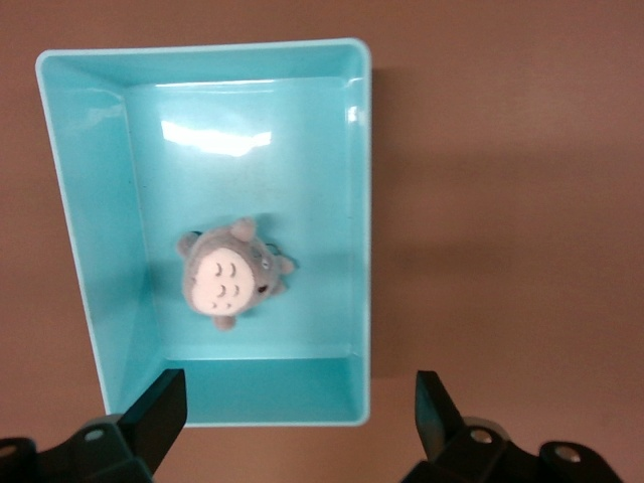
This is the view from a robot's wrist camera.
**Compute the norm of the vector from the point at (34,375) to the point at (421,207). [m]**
0.490 m

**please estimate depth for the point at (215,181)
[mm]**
398 mm

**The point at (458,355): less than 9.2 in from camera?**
no

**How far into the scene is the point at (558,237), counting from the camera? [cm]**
41.0 cm

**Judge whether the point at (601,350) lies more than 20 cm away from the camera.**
yes

